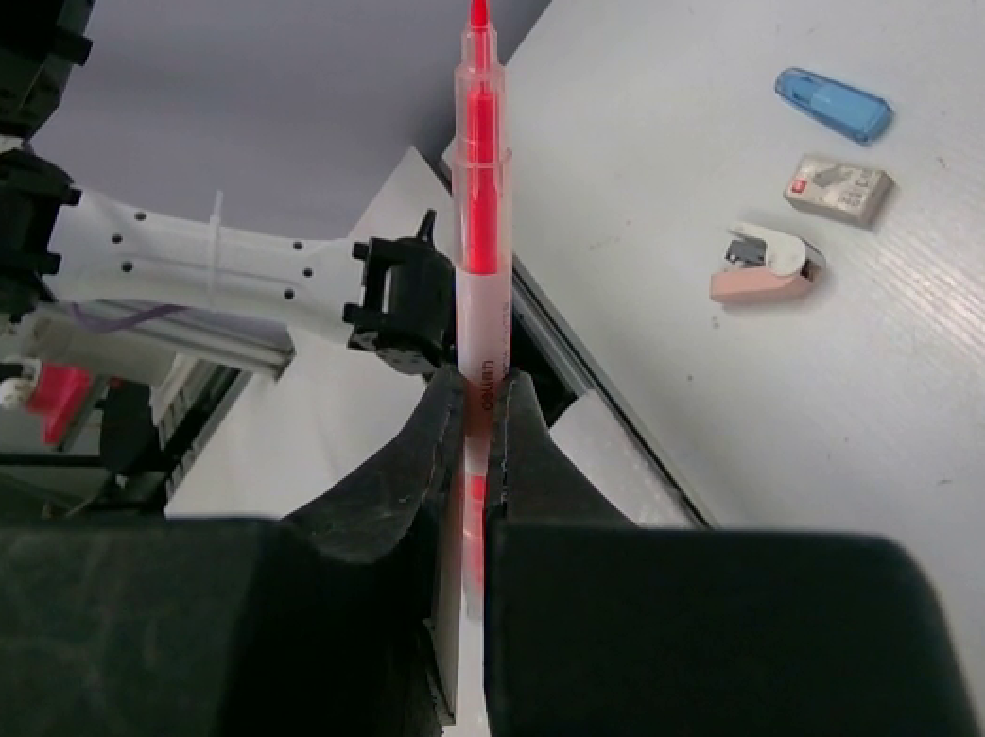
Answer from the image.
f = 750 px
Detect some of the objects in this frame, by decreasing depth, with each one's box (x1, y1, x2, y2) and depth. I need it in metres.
pink stapler: [711, 223, 826, 304], 0.446 m
white eraser: [785, 155, 892, 227], 0.435 m

